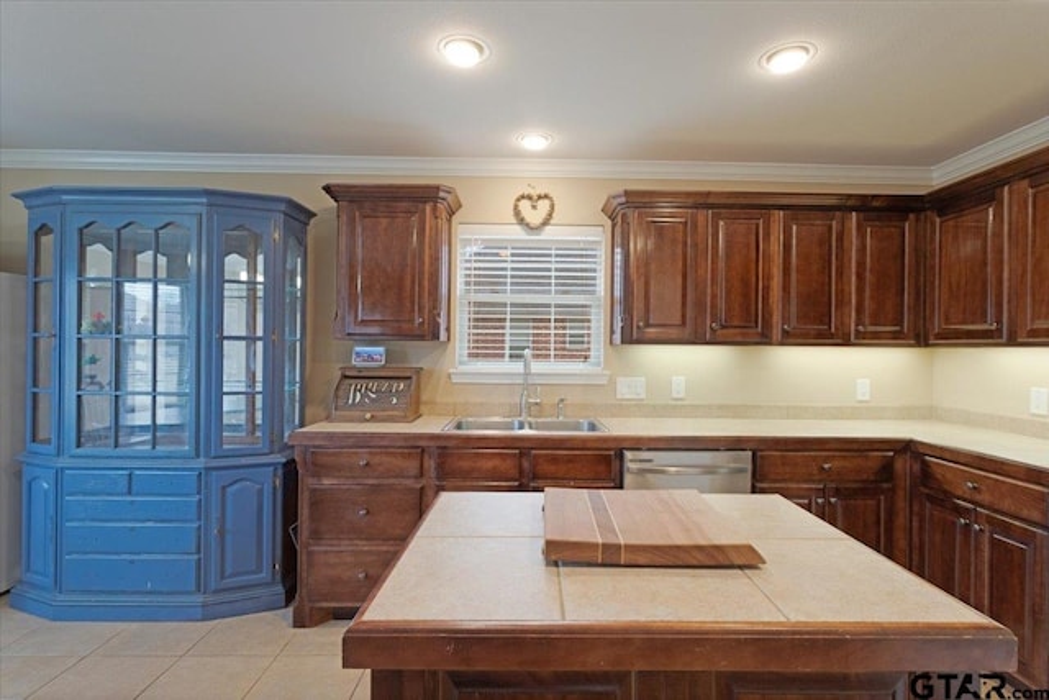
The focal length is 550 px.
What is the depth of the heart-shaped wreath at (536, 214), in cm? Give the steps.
Edges: (512, 211), (555, 211)
Real size: about 26.4 cm
Size in pixels = 555 - 512 = 43 px
Depth = focal length * real size / size in pixels = 550 * 26.4 / 43 = 337.7 cm
